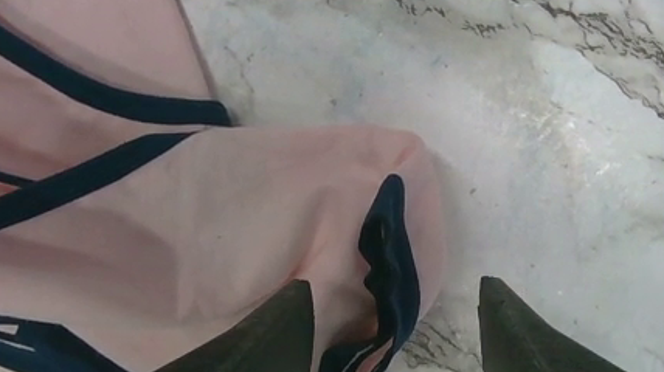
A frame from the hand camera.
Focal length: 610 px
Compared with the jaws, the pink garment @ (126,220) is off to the left.
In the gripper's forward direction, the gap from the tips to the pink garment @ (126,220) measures 1.5 in.
